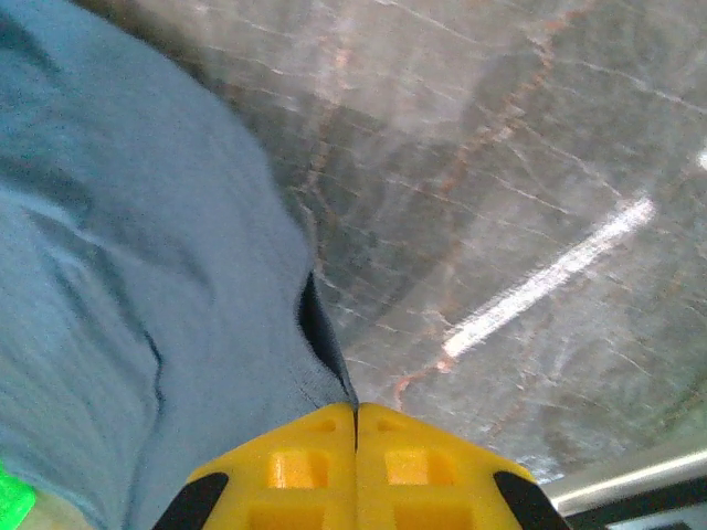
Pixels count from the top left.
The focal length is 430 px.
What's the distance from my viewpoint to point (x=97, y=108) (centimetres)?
About 18.0 centimetres.
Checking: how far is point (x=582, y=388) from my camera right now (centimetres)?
About 16.2 centimetres.
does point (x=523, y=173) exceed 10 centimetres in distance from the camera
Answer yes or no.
Yes.
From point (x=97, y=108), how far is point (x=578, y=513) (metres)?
About 0.280 metres.
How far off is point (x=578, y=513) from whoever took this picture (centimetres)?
About 20.0 centimetres.
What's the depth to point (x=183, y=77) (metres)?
About 0.156 metres.
